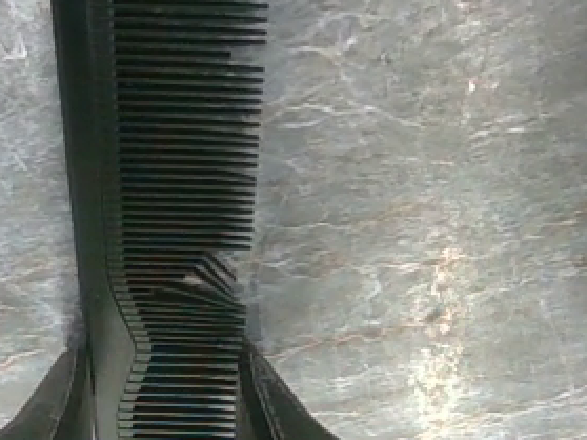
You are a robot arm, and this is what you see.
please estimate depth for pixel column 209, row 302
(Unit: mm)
about 136mm
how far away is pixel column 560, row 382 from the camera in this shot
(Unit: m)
about 0.156m
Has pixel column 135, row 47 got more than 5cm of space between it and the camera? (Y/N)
Y
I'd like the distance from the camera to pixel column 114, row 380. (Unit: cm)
about 14.5cm
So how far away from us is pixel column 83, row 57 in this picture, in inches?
about 4.2in
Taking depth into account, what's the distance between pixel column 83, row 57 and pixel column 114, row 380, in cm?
about 6.3cm
